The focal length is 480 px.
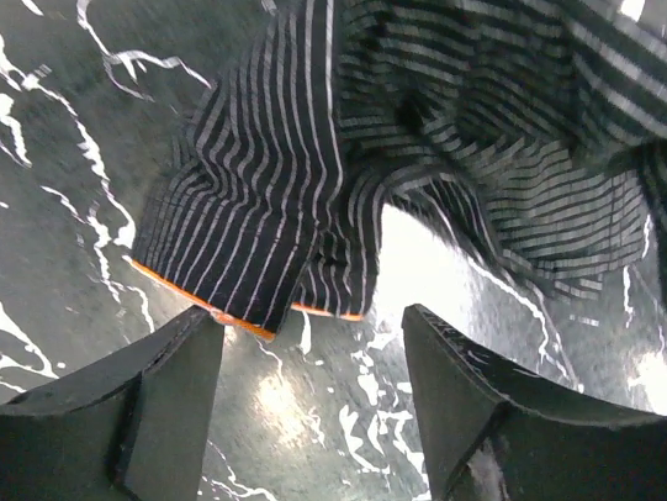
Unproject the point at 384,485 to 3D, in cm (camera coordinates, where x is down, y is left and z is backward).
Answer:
(11.1, -2.4, -22.6)

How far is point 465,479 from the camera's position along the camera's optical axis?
0.299 ft

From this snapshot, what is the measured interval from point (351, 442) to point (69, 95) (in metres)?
0.188

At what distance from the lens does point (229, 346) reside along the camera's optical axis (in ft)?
0.677

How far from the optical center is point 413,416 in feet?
0.723

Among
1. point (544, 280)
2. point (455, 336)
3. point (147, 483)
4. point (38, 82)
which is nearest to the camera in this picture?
point (147, 483)

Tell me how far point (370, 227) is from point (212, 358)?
66 millimetres

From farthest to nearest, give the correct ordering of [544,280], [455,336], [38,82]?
1. [544,280]
2. [38,82]
3. [455,336]

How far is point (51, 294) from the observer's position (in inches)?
7.70

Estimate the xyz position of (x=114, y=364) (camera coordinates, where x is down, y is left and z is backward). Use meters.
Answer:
(0.022, 0.042, -0.090)

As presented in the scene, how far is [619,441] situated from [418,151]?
153mm

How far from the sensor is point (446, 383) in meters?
0.104

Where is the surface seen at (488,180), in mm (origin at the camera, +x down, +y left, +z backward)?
(-28, -63, -195)

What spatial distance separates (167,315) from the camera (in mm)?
201

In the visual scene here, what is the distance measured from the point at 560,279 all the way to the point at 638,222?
4.1 centimetres

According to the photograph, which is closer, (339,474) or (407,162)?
(407,162)

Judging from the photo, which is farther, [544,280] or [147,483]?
[544,280]

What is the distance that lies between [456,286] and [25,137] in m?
0.186

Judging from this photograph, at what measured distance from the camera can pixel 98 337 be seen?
0.201 metres

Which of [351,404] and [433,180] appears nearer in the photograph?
[433,180]

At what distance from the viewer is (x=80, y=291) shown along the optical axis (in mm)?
196

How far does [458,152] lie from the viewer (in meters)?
0.192

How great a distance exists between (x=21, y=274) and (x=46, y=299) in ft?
0.045
